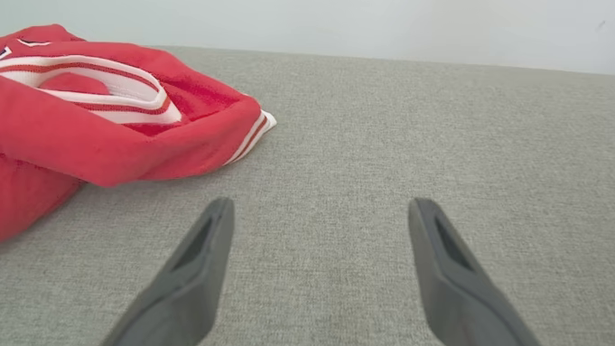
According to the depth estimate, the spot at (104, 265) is 0.193 meters from the camera.
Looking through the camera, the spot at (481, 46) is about 0.526 meters away.
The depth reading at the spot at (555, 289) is 0.187 meters.
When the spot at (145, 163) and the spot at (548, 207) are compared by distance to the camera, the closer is the spot at (145, 163).
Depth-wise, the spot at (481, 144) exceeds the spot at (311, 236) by 0.059 meters.
